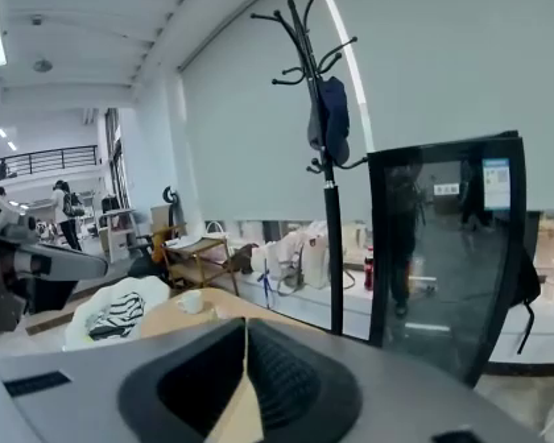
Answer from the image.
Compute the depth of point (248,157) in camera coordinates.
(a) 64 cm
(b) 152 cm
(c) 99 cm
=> (b)
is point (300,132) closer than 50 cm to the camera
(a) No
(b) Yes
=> (a)
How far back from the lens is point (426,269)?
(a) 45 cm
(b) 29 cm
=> (a)
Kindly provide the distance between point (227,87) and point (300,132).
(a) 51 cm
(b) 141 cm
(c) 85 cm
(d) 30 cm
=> (c)
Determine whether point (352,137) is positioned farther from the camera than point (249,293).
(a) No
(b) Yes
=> (a)
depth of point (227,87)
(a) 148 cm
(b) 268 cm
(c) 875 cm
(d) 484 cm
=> (a)
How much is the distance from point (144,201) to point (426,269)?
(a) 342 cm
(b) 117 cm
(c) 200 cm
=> (a)
